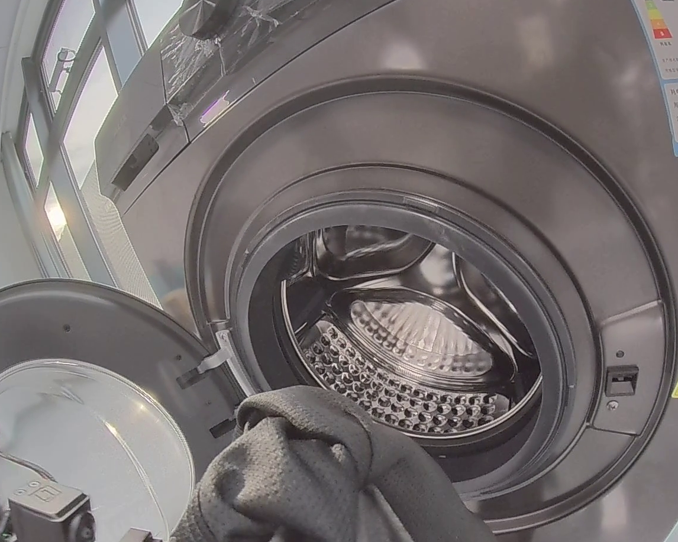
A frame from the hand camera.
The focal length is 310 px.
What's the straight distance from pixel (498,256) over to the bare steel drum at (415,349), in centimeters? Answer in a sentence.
Between pixel (498,256) and the bare steel drum at (415,349), the distance is 43.1 cm.
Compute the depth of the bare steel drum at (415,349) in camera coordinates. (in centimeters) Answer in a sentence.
Relative to the camera, the bare steel drum at (415,349) sits at a depth of 56.9 cm.
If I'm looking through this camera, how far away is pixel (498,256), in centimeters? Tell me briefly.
The picture puts pixel (498,256) at a depth of 17.2 cm.
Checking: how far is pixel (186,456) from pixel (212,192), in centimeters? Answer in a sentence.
A string stretched from pixel (186,456) to pixel (212,192) would measure 30.9 cm.
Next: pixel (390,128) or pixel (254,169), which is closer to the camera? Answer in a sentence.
Comparing how far pixel (390,128) and pixel (254,169) are from the camera, the nearer is pixel (390,128).
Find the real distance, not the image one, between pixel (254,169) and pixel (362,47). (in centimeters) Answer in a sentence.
A string stretched from pixel (254,169) to pixel (362,47) would measure 12.3 cm.
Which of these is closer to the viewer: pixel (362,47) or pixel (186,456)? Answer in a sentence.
Between pixel (362,47) and pixel (186,456), the one more in the foreground is pixel (362,47).
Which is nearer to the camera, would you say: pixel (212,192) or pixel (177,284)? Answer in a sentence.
In the depth comparison of pixel (212,192) and pixel (177,284), the closer one is pixel (212,192).
